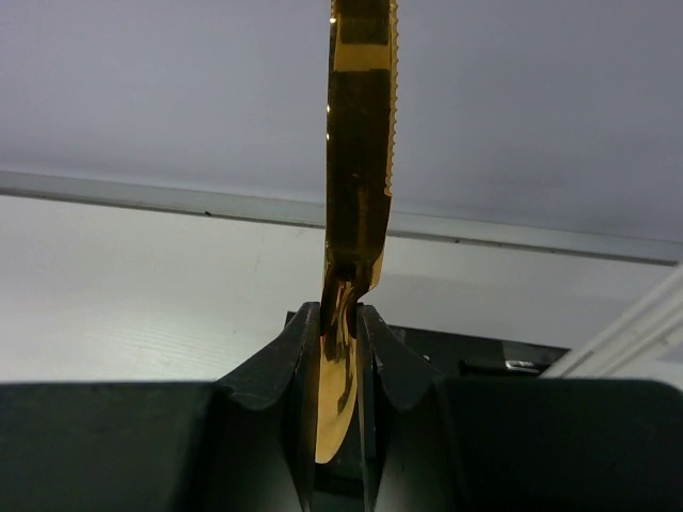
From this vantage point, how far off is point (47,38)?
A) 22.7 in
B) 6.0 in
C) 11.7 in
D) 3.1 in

C

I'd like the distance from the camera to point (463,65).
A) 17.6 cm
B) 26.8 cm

B

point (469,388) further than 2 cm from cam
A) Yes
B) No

A

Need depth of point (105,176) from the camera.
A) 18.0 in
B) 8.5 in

A

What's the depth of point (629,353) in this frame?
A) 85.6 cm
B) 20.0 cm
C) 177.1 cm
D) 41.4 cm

B

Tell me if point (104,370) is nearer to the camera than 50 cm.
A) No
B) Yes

B

